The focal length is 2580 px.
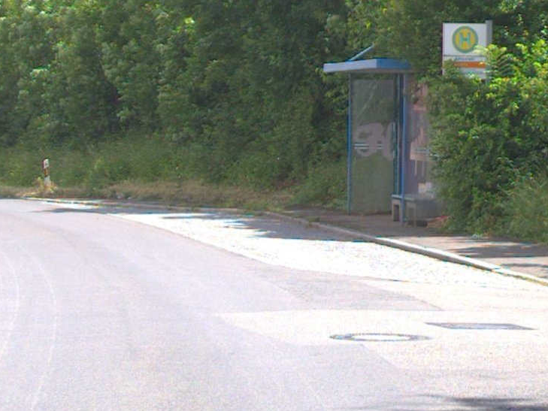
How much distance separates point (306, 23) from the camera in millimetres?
58333

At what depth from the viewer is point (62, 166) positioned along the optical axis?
260 ft

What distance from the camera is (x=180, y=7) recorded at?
72.2 meters

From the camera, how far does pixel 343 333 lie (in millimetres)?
20717

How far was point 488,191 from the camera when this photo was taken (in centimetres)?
4166

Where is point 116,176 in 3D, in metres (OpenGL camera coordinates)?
(-4.38, 0.80, -71.55)

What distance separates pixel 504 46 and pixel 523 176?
221 centimetres

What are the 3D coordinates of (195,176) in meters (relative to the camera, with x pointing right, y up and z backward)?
(-2.05, 0.74, -67.48)

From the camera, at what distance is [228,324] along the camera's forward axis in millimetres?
21953

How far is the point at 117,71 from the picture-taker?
7711 cm

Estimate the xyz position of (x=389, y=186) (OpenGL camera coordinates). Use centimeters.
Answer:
(218, 35, -4864)

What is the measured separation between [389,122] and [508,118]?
720 cm

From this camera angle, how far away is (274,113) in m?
63.5

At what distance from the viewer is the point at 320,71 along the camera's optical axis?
5814 cm

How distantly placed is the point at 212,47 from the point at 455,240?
29.4 metres

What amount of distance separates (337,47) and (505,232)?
18063 millimetres

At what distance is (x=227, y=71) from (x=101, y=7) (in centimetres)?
950
